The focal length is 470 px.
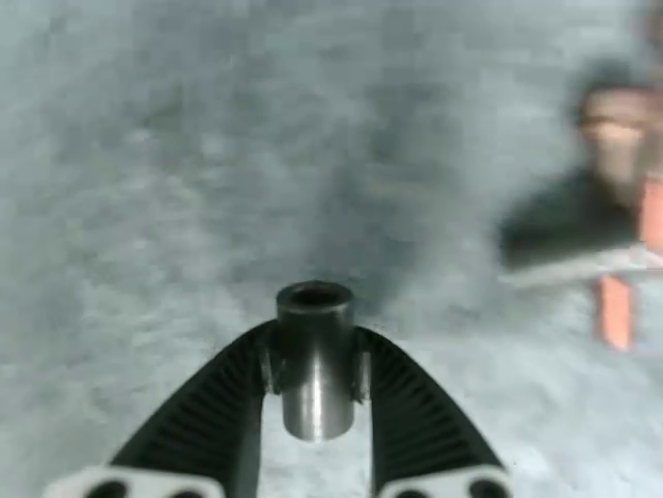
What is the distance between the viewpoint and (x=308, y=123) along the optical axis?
0.386 feet

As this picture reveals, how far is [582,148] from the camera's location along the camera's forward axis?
0.125 metres

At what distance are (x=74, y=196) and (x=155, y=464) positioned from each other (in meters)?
0.074

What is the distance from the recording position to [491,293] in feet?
0.434

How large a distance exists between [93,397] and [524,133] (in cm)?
13.8

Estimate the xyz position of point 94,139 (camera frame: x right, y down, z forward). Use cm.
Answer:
(-6.1, -2.7, 11.6)

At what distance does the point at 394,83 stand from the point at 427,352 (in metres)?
0.074

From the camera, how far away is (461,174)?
0.124 metres

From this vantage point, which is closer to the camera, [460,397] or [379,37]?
[379,37]

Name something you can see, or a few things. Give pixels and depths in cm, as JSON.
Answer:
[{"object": "sleeve", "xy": [313, 379], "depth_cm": 11.0}]

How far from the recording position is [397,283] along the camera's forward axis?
130 mm

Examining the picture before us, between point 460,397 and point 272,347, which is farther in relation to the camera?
point 460,397

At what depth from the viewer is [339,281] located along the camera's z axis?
12.9 cm

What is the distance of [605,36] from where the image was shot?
0.387ft

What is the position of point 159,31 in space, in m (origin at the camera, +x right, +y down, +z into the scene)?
(-0.043, -0.051, 0.111)

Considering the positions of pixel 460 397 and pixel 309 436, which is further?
pixel 460 397

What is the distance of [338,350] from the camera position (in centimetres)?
11.0

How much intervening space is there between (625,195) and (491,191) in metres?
0.038
